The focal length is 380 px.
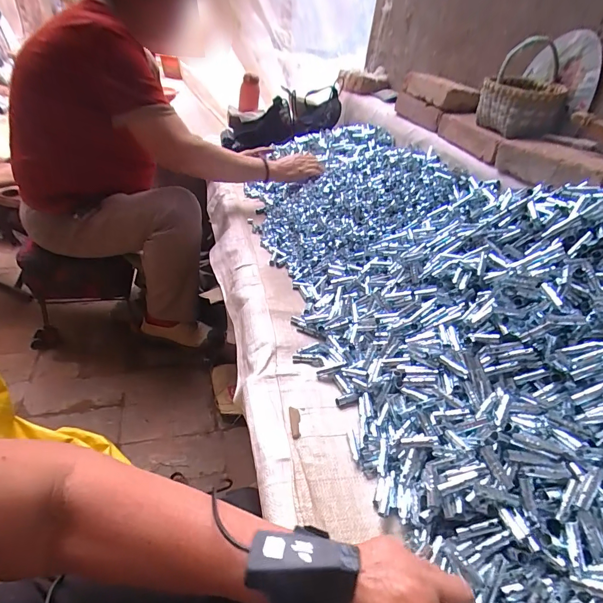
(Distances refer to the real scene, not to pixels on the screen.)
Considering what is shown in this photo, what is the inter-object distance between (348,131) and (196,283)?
2.200 ft

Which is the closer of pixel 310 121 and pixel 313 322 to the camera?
pixel 313 322

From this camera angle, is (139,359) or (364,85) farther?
(364,85)

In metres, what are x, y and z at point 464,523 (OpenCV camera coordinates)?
(0.154, 0.210, 0.361)

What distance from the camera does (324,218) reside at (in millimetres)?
822

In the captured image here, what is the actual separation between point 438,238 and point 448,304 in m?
0.153

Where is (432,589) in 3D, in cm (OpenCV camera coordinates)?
(9.0, 19.9, 26.3)

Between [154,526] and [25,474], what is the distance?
0.097 m

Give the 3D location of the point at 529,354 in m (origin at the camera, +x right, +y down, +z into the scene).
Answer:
(0.272, 0.063, 0.455)

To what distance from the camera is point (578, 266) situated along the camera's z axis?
1.581ft

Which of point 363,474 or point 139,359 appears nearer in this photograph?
point 363,474

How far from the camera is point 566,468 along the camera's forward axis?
0.362 meters

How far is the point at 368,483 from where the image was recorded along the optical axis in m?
0.420

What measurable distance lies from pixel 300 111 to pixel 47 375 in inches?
45.97

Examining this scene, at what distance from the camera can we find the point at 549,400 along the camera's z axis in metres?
0.425

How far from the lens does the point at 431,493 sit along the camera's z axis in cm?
37.5

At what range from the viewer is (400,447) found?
42.8 centimetres

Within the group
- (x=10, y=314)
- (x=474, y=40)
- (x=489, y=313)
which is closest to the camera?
(x=489, y=313)

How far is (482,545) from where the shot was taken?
347 mm

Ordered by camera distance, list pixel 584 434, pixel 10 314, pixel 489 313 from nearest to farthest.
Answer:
1. pixel 584 434
2. pixel 489 313
3. pixel 10 314

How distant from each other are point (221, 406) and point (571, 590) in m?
0.823

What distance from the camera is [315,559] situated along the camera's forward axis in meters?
0.243

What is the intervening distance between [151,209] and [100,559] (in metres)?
0.740
